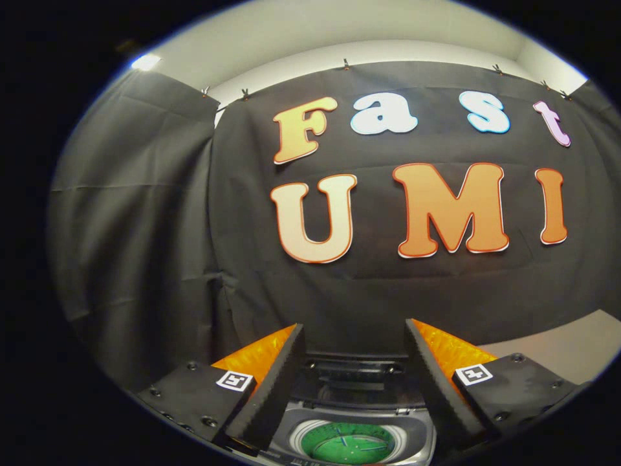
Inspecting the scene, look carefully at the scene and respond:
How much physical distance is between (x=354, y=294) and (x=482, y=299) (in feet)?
1.437

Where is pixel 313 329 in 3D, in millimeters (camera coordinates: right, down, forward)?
(-4, 418, 735)

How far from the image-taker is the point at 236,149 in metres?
0.906

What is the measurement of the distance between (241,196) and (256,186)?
85 mm

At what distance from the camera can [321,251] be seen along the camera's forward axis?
728 mm

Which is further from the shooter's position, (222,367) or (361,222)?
(361,222)

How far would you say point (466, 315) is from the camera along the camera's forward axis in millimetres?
494

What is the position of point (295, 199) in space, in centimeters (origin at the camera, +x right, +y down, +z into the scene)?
(-5.9, -14.1, 77.8)

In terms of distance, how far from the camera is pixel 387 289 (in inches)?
24.50

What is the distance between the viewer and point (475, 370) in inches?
1.99

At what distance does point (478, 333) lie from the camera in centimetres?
46.0

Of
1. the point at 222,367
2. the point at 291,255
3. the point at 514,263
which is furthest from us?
the point at 291,255

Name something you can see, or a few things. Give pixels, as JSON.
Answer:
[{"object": "small grey top-loading washing machine", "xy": [352, 432]}, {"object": "pale tabletop", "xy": [560, 349]}, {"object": "black cloth wall", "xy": [127, 226]}]

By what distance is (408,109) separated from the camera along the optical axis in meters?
0.598

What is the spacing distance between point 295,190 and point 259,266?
1.247 ft

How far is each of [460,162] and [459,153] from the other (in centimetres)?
4.3

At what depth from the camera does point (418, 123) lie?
23.02 inches

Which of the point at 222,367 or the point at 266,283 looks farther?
the point at 266,283
